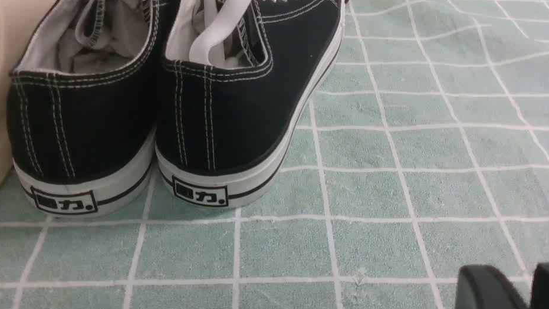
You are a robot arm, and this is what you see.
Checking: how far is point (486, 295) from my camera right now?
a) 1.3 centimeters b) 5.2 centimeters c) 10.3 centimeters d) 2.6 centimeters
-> c
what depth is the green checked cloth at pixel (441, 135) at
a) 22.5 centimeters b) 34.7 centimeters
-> b
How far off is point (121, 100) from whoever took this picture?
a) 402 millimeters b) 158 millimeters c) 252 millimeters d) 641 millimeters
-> c
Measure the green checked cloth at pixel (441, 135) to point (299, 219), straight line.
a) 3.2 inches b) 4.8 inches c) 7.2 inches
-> b
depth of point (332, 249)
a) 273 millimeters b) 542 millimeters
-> a
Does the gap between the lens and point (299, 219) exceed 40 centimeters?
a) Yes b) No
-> b
